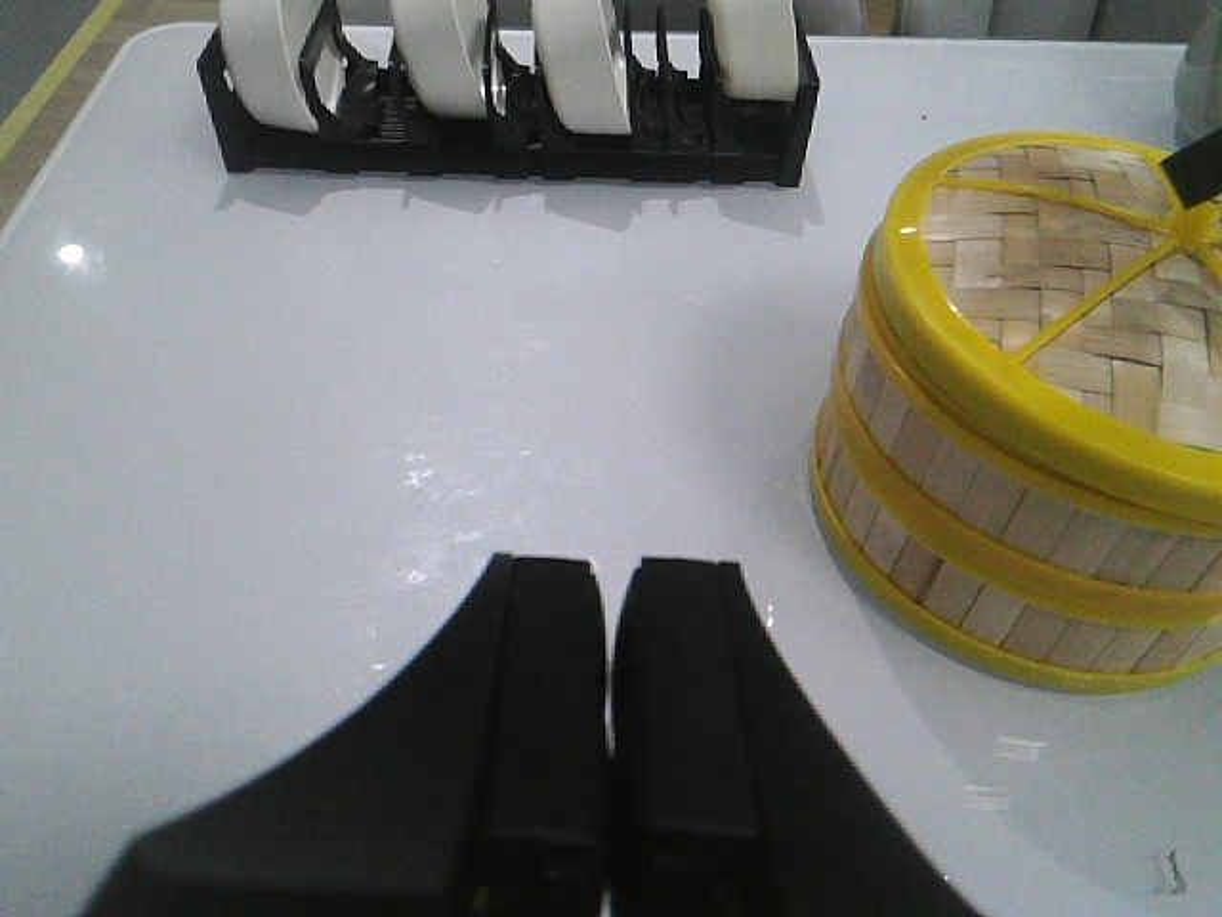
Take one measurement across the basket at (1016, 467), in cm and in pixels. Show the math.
Physical size: about 24.4 cm
Edges: (1016, 134), (1016, 677)
Size in the image = 677 - 134 = 543 px
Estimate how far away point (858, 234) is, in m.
0.631
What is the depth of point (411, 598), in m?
0.429
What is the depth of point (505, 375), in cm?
52.9
